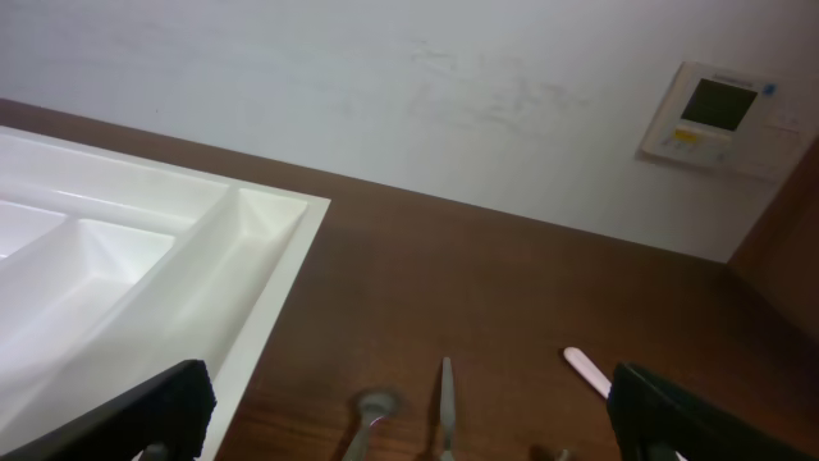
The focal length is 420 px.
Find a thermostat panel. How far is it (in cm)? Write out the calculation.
Pixel: (717, 114)
Endpoints: (699, 166), (721, 70)
Size in pixels = sqrt((721 - 699)**2 + (166 - 70)**2) = 98 px
True size ~ 13.0 cm
Depth = focal length * true size / size in pixels = 420 * 13.0 / 98 = 55.7 cm
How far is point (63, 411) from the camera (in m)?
0.22
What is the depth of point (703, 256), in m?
0.67
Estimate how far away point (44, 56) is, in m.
0.57
